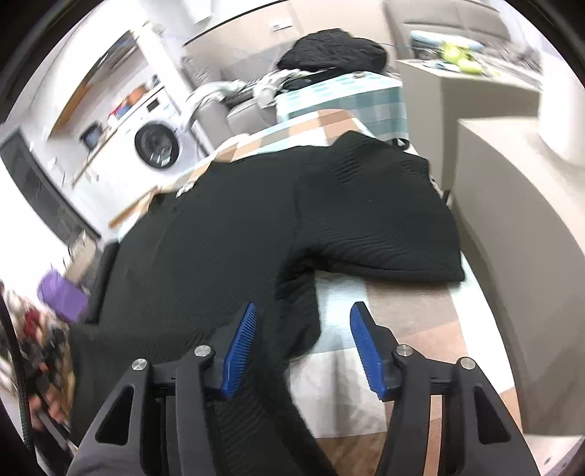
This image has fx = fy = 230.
sensor-to-surface at (218, 353) distance (cm)	7.5
farthest of the surface at (272, 345) and the surface at (463, 170)	surface at (463, 170)
closer: the surface at (196, 282) or the surface at (452, 156)	surface at (196, 282)
the surface at (221, 264) depth (cm)	23.5
